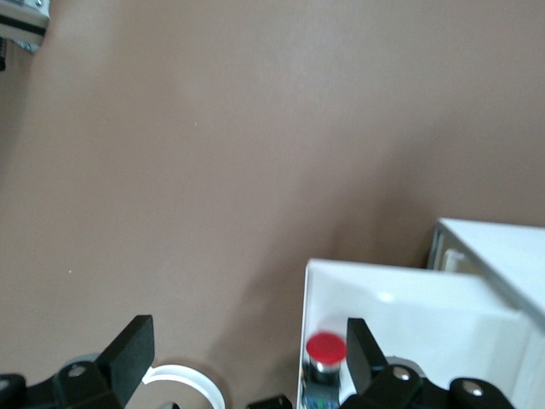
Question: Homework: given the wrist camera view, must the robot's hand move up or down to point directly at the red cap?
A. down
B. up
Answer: A

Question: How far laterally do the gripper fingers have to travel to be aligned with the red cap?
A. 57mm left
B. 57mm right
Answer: B

